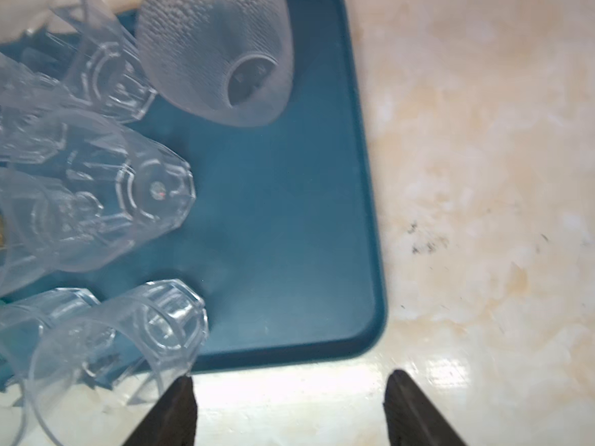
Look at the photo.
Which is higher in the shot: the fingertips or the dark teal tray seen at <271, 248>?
In the shot, the dark teal tray seen at <271, 248> appears higher than the fingertips.
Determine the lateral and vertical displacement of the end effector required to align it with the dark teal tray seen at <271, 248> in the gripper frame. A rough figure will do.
Aligning the claw with the dark teal tray seen at <271, 248> in the gripper frame takes 2 cm left and 6 cm down.
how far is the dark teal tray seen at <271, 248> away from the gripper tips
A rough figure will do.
The distance separating the dark teal tray seen at <271, 248> from the fingertips is 18 cm.
